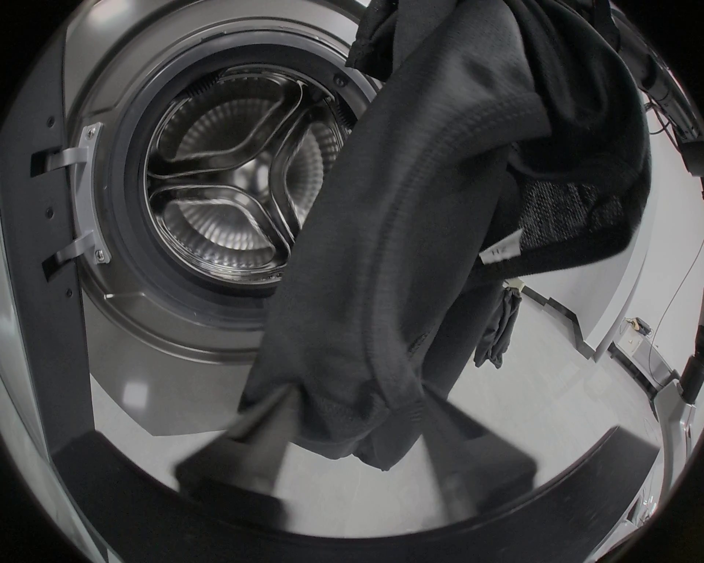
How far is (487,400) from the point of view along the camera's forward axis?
50.6cm

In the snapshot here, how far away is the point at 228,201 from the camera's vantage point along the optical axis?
1.237 feet

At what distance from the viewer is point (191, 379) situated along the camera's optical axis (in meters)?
0.20

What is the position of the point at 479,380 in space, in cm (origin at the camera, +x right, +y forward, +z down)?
(48.8, 59.0, 38.0)

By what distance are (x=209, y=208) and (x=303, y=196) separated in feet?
0.77

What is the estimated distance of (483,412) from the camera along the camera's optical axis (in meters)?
0.46

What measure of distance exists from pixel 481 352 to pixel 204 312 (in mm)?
655

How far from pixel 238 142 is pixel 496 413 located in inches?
41.79

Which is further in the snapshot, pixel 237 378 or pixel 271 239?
pixel 271 239

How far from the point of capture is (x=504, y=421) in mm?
428

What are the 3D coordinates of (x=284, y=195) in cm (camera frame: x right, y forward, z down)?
(-16.6, 43.1, -21.1)

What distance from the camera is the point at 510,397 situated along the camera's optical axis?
0.52 m

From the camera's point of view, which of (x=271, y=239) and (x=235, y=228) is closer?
(x=235, y=228)

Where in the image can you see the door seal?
(120, 183)

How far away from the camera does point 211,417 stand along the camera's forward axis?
260mm

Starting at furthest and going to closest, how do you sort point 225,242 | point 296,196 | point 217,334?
1. point 296,196
2. point 225,242
3. point 217,334

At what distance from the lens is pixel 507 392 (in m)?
0.54

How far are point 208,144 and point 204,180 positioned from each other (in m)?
0.08
